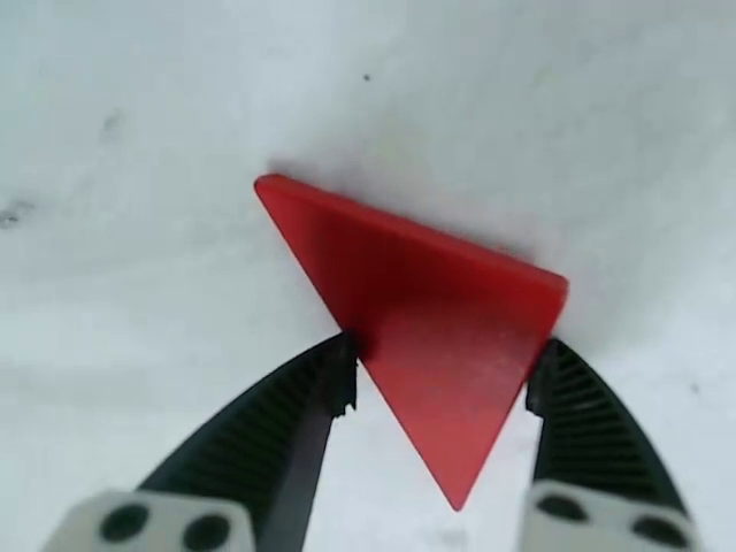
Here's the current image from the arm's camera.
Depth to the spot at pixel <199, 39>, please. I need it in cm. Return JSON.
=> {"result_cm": 10.2}
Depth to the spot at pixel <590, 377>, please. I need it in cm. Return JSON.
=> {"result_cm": 11.1}
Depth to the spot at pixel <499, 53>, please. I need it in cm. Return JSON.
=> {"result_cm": 9.0}
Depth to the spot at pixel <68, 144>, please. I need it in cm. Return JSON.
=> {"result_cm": 12.4}
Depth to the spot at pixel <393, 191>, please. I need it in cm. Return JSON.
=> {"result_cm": 11.2}
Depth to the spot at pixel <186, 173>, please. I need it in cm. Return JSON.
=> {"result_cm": 12.2}
